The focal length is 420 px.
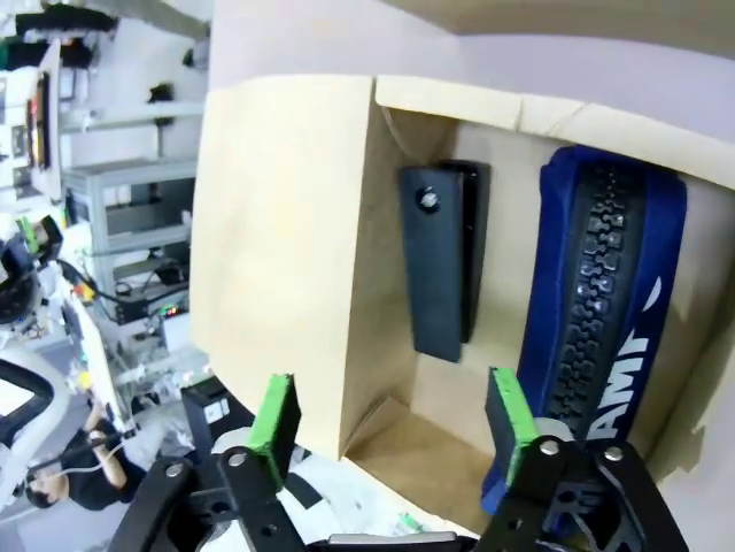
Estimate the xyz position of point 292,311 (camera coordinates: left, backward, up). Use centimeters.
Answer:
(4.6, -25.5, -1.6)

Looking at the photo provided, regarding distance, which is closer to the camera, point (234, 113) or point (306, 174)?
point (306, 174)

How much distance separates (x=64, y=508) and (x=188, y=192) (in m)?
2.797

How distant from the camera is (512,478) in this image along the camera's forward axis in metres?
0.091

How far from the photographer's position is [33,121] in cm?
124.4

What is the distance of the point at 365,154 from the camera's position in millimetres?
195

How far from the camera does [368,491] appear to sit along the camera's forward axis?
433mm

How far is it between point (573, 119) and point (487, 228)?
0.122m

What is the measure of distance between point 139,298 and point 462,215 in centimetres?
182.5

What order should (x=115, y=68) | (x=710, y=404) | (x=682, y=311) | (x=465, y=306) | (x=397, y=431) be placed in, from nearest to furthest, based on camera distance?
1. (x=710, y=404)
2. (x=682, y=311)
3. (x=465, y=306)
4. (x=397, y=431)
5. (x=115, y=68)

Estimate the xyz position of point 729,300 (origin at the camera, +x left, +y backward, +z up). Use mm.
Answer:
(-172, -145, -8)

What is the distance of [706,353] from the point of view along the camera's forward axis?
0.524ft

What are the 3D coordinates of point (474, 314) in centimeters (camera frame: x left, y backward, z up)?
(-6.9, -26.3, -1.9)

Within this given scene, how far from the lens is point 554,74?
198mm

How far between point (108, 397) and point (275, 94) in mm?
1974

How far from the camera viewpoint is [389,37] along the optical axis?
0.258 metres

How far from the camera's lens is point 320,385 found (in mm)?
255

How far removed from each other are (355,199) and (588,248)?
0.113 meters

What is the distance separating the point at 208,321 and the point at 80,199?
1.642 meters

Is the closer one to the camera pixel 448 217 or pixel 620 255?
pixel 620 255

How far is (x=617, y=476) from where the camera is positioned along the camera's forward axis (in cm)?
8.4

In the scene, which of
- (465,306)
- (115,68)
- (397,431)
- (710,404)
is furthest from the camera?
(115,68)

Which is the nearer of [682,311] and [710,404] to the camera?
[710,404]
